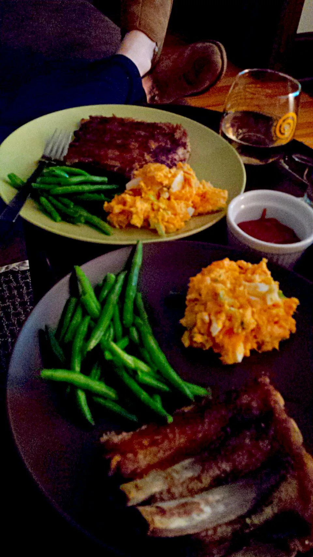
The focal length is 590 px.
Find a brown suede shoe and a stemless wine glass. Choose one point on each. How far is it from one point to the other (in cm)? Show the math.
Brown suede shoe: at (185, 72), depth ~ 91.2 cm
Stemless wine glass: at (260, 115), depth ~ 63.2 cm
Offset in the image plane ~ 16.0 cm
Depth offset = 91.2 - 63.2 = 28.0 cm
Total distance = sqrt(offset in the image plane**2 + depth offset**2) = sqrt(16.0**2 + 28.0**2) = 32.2 cm
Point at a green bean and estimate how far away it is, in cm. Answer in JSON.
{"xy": [131, 286], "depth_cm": 51.7}
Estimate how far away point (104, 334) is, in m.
0.494
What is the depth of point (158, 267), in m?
0.542
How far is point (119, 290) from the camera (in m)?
0.517
